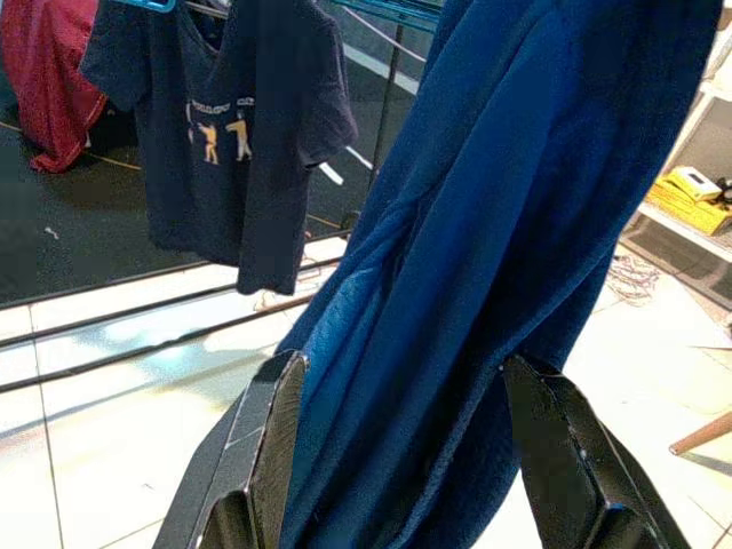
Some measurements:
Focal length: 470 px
Of the navy T-shirt seen at (224, 137) and point (429, 414), nearest the camera position is point (429, 414).
Point (129, 487) lies at roughly 76.8 cm from the camera.
The camera's distance to point (569, 439) comes out to 7.8 cm.
The camera's distance to point (579, 152) comes out to 10.2 cm.
